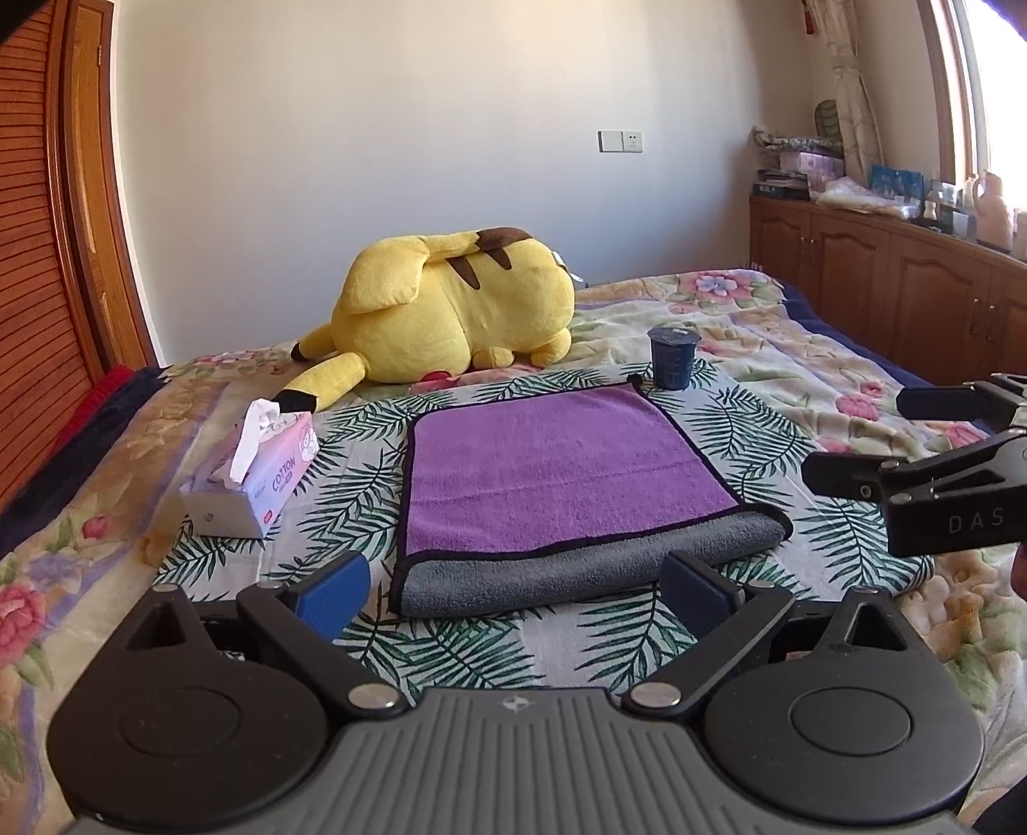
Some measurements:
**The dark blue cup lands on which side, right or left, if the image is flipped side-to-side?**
left

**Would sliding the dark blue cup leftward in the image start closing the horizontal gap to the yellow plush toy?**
yes

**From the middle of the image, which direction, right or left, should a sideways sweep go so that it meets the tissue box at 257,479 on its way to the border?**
left

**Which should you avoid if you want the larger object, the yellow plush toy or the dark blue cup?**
the dark blue cup

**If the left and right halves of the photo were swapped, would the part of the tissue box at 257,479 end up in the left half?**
no

